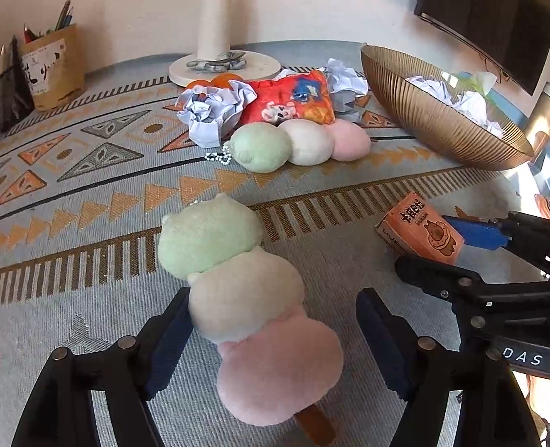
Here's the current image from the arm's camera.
Pixel x=306, y=99 is less than 400 millimeters from camera, true? (yes/no)
yes
How far does the camera sit from pixel x=212, y=277 (millimeters)? Answer in a sentence.
That's 105 millimeters.
What's the depth to pixel x=399, y=197 (millimeters)? Answer in a sentence.
Its depth is about 194 millimeters.
How much distance lies between pixel x=103, y=230 and pixel x=387, y=390, point to point (millimeters)? Tell me briefly.
Around 195 millimeters.
